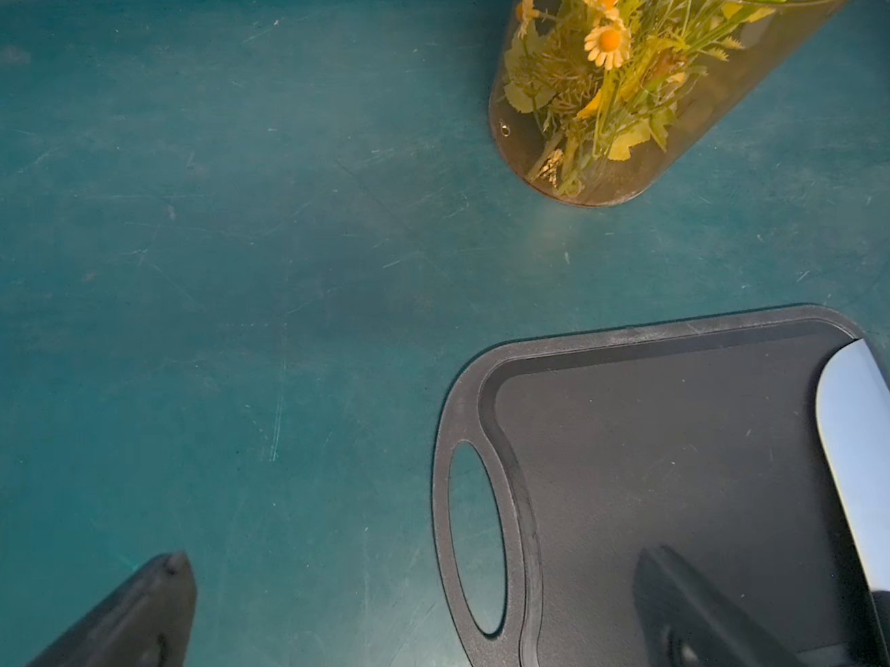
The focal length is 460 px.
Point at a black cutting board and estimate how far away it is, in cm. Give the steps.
Location: (644, 437)
Opposite edges: (433, 508), (833, 487)
Size in pixels = sqrt((833 - 433)**2 + (508 - 487)**2) = 401 px
Actual size ~ 25.0 cm
Depth = focal length * actual size / size in pixels = 460 * 25.0 / 401 = 28.7 cm
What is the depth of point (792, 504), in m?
0.279
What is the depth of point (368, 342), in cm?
29.1
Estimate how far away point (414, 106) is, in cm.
34.3
